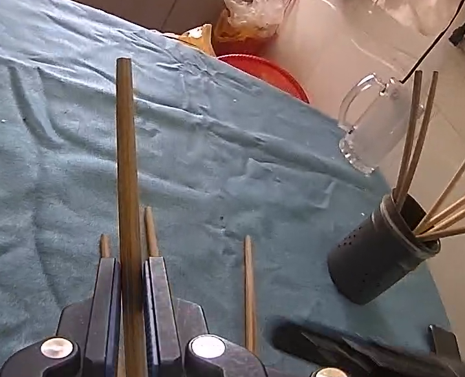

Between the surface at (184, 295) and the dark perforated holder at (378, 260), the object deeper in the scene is the dark perforated holder at (378, 260).
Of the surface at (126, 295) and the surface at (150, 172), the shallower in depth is the surface at (126, 295).
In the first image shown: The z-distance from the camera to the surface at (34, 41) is 38 cm.
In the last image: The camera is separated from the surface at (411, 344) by 42 cm.
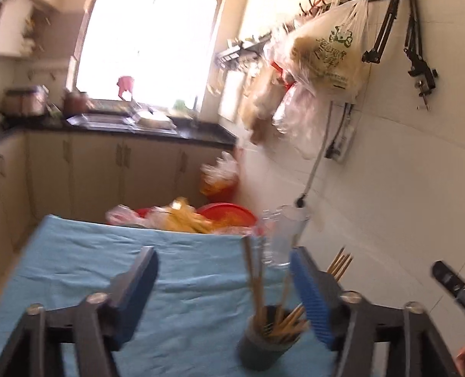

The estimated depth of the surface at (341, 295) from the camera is 8 cm.
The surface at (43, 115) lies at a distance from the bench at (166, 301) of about 173 cm.
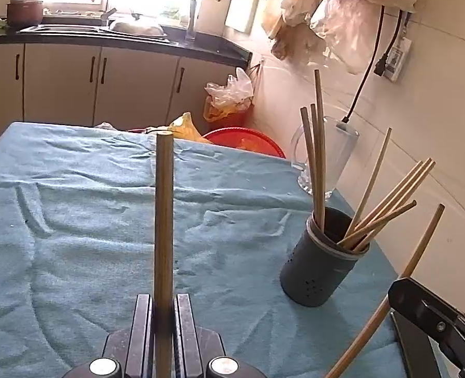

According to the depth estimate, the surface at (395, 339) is 37 cm from the camera.
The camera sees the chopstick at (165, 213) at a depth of 10 cm.
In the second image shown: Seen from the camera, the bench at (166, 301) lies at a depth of 40 cm.
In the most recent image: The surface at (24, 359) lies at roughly 20 cm from the camera.
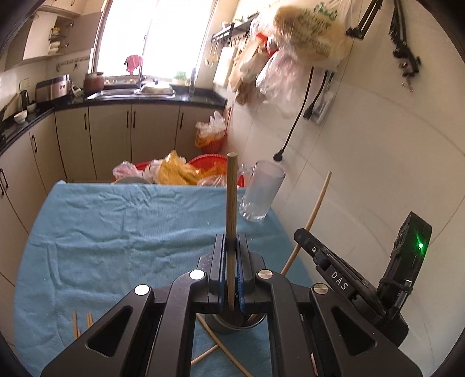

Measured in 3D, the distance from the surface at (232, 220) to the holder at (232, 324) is 17 cm.
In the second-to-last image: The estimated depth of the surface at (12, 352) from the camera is 20 cm.
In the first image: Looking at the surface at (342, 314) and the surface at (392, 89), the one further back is the surface at (392, 89).
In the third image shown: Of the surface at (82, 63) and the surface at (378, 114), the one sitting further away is the surface at (82, 63).
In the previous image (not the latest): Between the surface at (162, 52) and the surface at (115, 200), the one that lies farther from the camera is the surface at (162, 52).
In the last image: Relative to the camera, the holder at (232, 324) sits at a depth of 19 cm.
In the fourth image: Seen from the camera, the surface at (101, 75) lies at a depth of 101 cm.
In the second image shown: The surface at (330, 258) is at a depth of 67 cm.
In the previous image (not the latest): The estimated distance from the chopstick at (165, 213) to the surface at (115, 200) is 35 cm.
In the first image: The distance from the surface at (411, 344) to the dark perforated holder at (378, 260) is 14 cm.
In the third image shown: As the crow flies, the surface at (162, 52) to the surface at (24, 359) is 142 cm.
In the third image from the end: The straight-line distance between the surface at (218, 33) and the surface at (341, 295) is 209 cm.
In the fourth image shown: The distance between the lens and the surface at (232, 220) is 12 cm.
